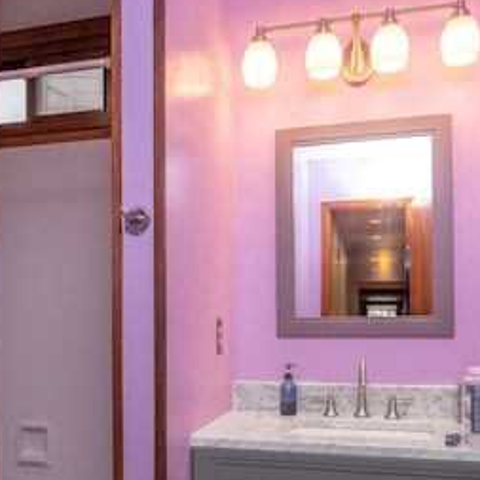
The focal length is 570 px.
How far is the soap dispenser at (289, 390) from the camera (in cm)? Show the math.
Endpoints: (288, 363), (288, 416)
Real size: about 19.6 cm
Size in the image = 416 - 363 = 53 px
Distance from the camera = focal length * real size / size in the image = 570 * 19.6 / 53 = 210.8 cm
